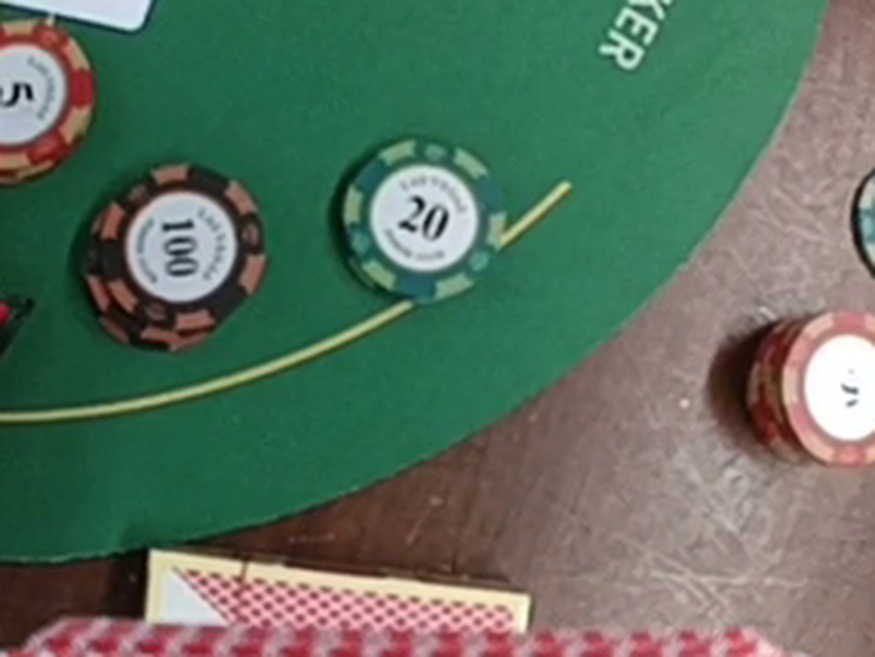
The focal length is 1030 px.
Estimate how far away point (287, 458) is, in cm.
25.5
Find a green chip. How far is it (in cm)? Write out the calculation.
Pixel: (422, 210)
Edges: (348, 182), (494, 255)
Apparent size = √((494 - 348)² + (255 - 182)²) = 163 px
Actual size ≈ 4.0 cm
Depth = focal length × actual size / apparent size = 1030 × 4.0 / 163 = 25.3 cm
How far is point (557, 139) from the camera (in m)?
0.260
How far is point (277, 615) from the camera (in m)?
0.237
